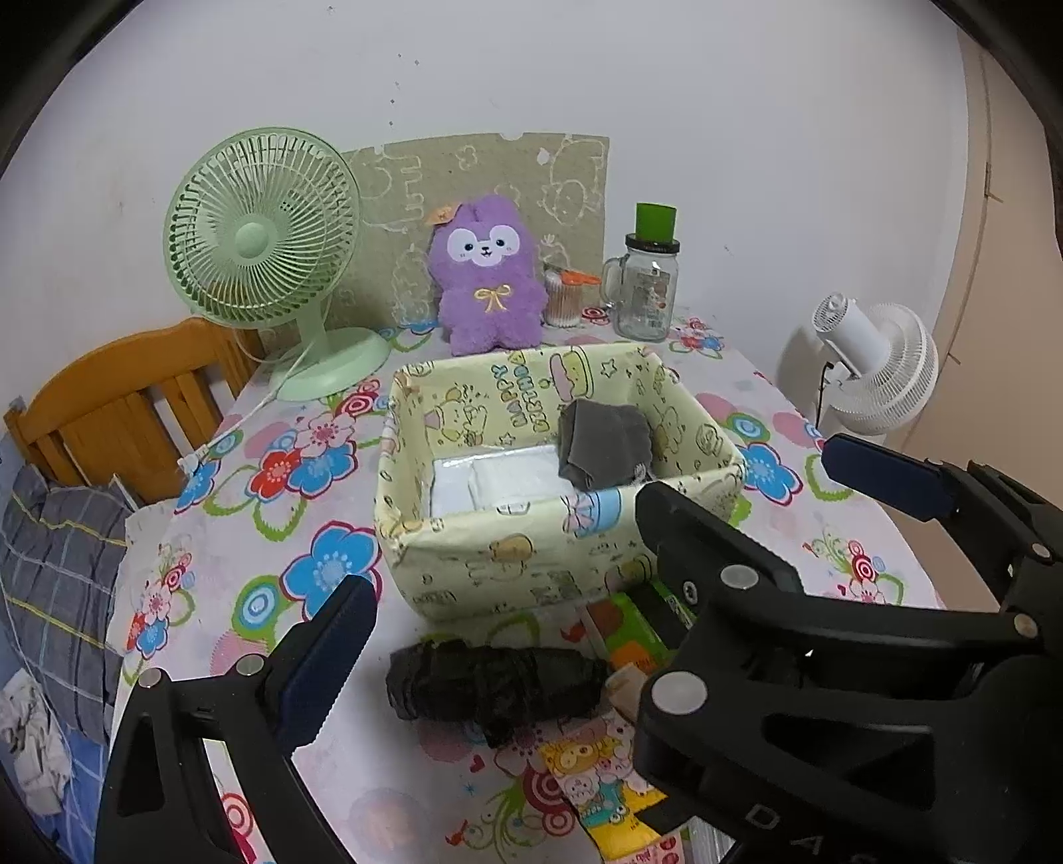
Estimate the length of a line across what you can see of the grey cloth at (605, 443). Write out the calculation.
Real size ≈ 6.9 cm
Endpoints: (558, 445), (651, 443)
Size in pixels = √((651 - 558)² + (445 - 443)²) = 93 px
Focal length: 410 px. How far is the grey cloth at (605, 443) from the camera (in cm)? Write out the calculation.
Depth = focal length × real size / size in pixels = 410 × 6.9 / 93 = 30.4 cm
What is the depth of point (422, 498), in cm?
26.2
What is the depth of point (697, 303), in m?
0.648
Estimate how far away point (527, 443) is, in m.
0.337
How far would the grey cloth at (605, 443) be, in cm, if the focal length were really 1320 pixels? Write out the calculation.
Depth = focal length × real size / size in pixels = 1320 × 6.9 / 93 = 97.9 cm
